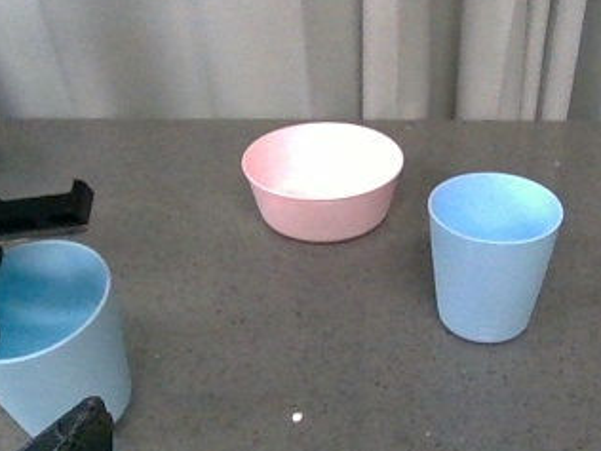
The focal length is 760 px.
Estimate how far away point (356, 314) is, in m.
0.488
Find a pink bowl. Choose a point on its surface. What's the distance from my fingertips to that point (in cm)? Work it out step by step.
Where the fingertips would meet: pixel (419, 415), depth ≈ 10.0 cm
Pink bowl: pixel (324, 177), depth ≈ 62.4 cm
Forward = object depth − fingertip depth = 62.4 − 10.0 = 52.4 cm
Right of the fingertips ≈ -3.7 cm
Down from the fingertips ≈ -7.8 cm
Straight-line distance = √(forward² + right² + down²) = √(52.4² + (-3.7)² + (-7.8)²) = 53.1 cm
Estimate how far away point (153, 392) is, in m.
0.428
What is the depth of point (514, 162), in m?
0.665
